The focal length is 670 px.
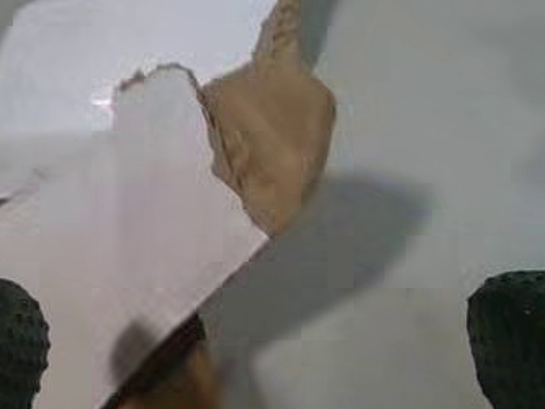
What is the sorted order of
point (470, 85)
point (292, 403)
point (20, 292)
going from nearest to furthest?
point (20, 292) < point (292, 403) < point (470, 85)

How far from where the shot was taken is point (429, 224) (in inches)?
5.98

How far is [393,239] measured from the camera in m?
0.152

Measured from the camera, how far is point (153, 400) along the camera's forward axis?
131 mm

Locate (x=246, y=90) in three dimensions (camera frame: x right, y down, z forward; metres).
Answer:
(-0.006, -0.025, 0.148)

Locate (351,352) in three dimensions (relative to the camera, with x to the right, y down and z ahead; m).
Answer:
(0.016, 0.030, 0.135)

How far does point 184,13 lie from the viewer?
21.9 cm

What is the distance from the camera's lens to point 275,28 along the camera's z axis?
0.191 meters

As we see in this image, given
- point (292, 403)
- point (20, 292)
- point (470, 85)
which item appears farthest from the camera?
point (470, 85)

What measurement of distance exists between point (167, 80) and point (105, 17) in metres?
0.102

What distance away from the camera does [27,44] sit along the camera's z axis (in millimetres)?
246

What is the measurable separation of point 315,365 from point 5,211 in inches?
3.33

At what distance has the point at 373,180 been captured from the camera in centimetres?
16.5

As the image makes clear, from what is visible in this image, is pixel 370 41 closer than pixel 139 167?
No

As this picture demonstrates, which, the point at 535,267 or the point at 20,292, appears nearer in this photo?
the point at 20,292

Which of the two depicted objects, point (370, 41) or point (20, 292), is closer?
point (20, 292)

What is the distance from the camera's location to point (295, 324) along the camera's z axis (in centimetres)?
14.3

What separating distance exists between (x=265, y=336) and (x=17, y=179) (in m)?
0.106

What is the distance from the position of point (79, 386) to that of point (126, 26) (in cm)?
13.7

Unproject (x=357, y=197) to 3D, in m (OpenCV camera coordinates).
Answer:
(0.020, -0.001, 0.163)

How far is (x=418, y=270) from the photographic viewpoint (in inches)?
5.69

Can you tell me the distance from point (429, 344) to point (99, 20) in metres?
0.168
